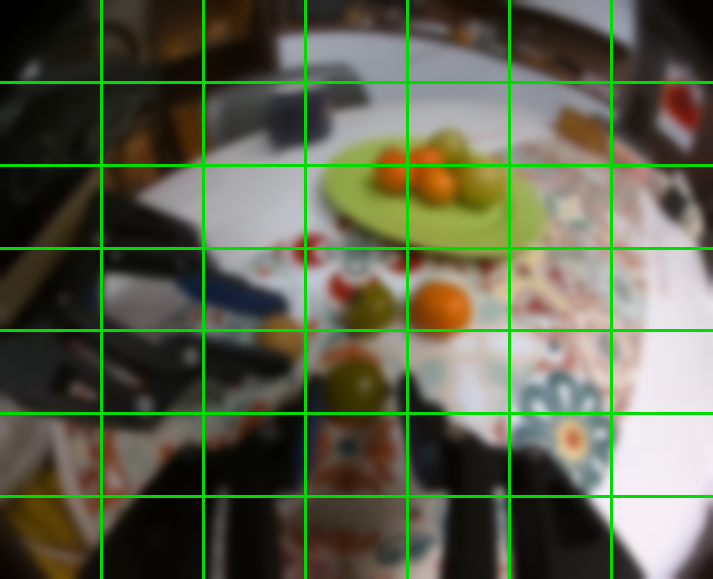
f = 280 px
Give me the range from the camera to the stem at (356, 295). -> 15.1 cm
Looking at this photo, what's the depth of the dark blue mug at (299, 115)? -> 29.2 cm
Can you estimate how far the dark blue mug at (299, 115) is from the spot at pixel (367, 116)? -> 19.3 cm
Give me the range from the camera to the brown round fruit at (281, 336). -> 12.6 cm
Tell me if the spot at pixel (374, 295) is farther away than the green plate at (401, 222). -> no
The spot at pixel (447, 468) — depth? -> 6.8 cm
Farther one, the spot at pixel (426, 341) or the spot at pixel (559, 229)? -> the spot at pixel (559, 229)
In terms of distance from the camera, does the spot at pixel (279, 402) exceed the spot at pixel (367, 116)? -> no
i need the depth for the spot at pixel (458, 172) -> 21.4 cm
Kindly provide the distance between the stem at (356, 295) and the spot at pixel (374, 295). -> 1.0 cm
